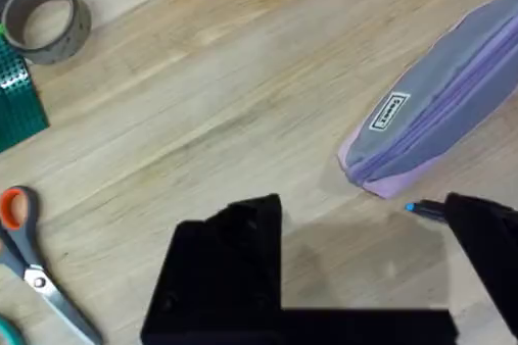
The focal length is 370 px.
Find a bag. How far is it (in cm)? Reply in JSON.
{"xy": [459, 83], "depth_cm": 27.7}
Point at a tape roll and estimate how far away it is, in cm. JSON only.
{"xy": [59, 50], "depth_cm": 41.7}
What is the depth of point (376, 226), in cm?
36.0
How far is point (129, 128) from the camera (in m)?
0.407
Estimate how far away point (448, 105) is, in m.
0.275
